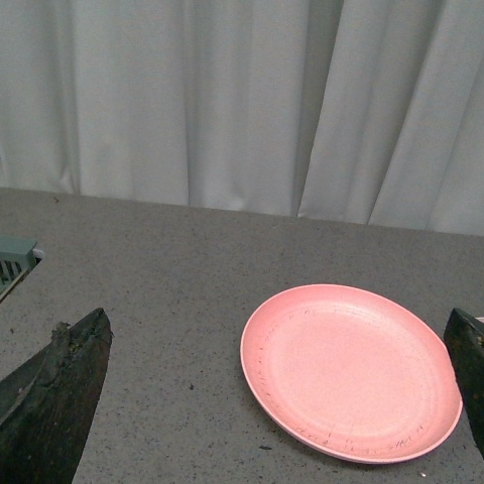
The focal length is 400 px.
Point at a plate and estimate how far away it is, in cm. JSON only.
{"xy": [345, 368], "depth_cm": 43.8}
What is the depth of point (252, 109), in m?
0.642
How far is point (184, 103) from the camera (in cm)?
65.9
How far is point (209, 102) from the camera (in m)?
0.655
